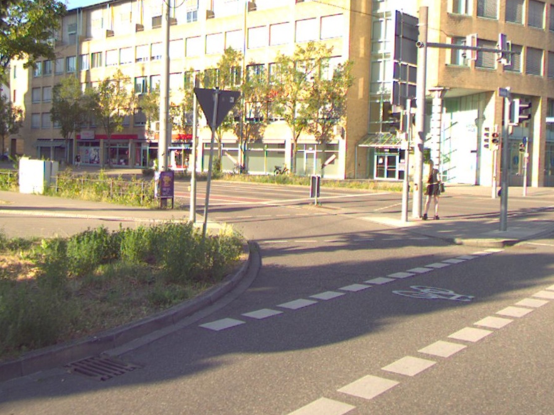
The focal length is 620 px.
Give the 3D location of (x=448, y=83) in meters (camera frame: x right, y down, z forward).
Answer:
(11.92, -8.54, 46.94)

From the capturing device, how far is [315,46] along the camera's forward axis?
50774 mm

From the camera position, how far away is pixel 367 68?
5694 cm

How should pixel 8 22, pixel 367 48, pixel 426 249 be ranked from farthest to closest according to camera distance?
pixel 367 48 → pixel 426 249 → pixel 8 22

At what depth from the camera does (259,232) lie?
15213 mm

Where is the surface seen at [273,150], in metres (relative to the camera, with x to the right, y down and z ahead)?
(-0.49, -5.68, 65.50)

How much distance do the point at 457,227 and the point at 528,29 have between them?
3842 cm

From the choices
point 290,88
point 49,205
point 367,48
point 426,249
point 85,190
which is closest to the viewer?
point 426,249

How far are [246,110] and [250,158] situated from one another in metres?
4.48

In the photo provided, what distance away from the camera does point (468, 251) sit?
1259 centimetres

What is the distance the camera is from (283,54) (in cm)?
5140

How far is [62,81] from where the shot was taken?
2811 inches

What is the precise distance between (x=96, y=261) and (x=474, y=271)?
557 cm

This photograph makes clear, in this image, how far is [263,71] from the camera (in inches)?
2361

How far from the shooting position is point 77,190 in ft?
78.5

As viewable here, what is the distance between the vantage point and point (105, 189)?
901 inches

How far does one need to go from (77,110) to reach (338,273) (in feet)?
216

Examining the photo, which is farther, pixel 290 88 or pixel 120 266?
pixel 290 88

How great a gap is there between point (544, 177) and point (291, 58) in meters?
21.2

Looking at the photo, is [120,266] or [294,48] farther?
[294,48]

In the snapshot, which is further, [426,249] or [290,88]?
[290,88]

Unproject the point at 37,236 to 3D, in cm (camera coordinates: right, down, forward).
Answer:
(-437, 54, 1091)

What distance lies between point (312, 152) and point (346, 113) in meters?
7.53
